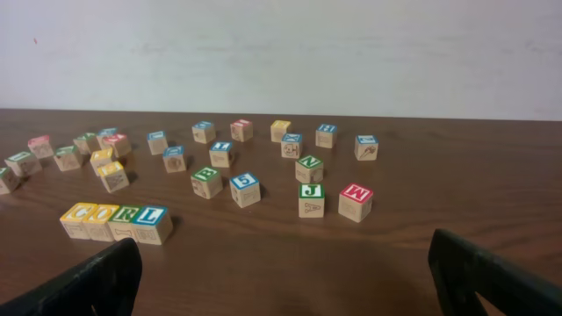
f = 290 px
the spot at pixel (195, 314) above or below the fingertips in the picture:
below
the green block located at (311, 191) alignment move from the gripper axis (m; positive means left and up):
-0.038, -0.110
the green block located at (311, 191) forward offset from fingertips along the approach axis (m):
0.224
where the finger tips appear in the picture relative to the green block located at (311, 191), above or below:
below
